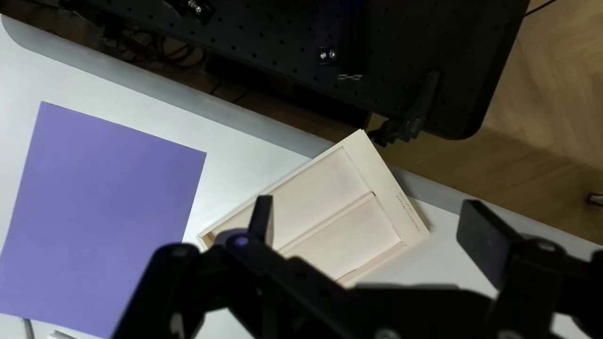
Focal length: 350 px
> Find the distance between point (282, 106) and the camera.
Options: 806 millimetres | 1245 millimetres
1245 millimetres
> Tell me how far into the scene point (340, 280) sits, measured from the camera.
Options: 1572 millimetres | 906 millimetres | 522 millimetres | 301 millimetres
522 millimetres
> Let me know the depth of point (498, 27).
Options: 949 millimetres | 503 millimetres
503 millimetres
